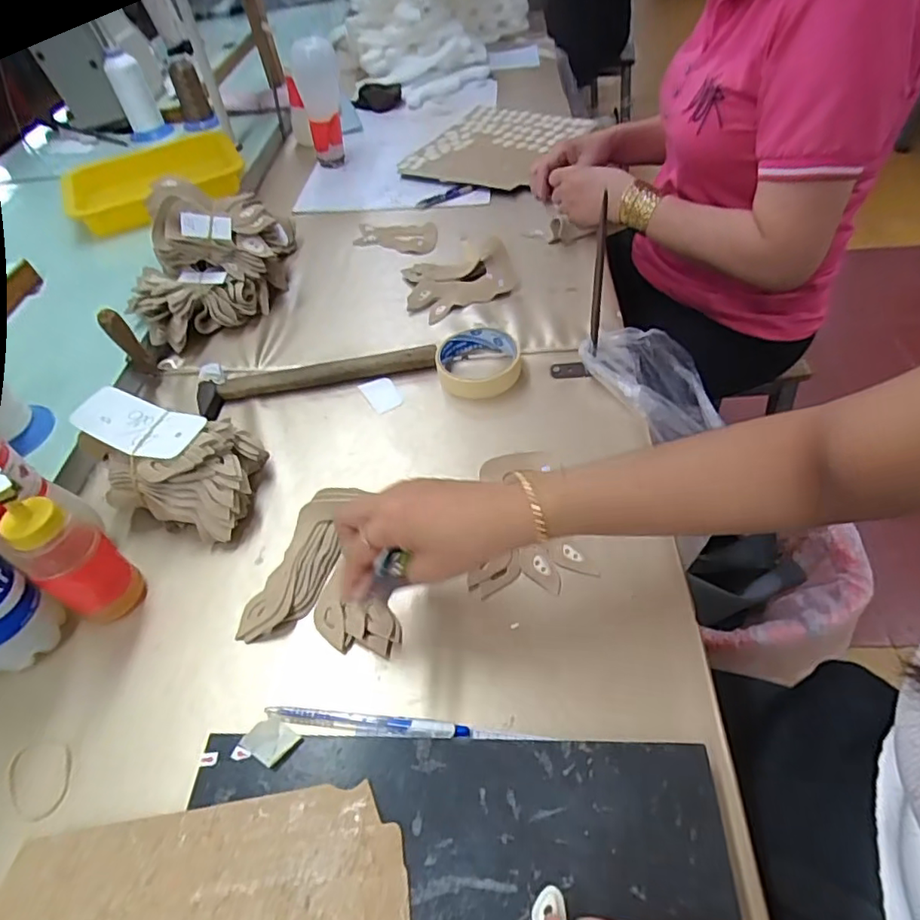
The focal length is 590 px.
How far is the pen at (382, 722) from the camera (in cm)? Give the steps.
Edges: (267, 714), (472, 734)
Actual size parallel to the image plane ≈ 13.7 cm
Apparent size = √((472 - 267)² + (734 - 714)²) = 206 px
Distance from the camera = focal length × actual size / apparent size = 590 × 13.7 / 206 = 39.2 cm
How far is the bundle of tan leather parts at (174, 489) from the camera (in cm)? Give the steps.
Edges: (101, 459), (268, 459)
Actual size parallel to the image plane ≈ 14.6 cm
Apparent size = 268 - 101 = 167 px
Distance from the camera = focal length × actual size / apparent size = 590 × 14.6 / 167 = 51.6 cm
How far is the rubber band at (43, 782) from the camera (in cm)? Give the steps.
Edges: (40, 743), (40, 821)
Actual size parallel to the image plane ≈ 5.2 cm
Apparent size = 821 - 743 = 78 px
Distance from the camera = focal length × actual size / apparent size = 590 × 5.2 / 78 = 39.3 cm
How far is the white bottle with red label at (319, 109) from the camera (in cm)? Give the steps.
Edges: (309, 36), (335, 167)
Actual size parallel to the image plane ≈ 21.3 cm
Apparent size = √((335 - 309)² + (167 - 36)²) = 134 px
Distance from the camera = focal length × actual size / apparent size = 590 × 21.3 / 134 = 93.8 cm
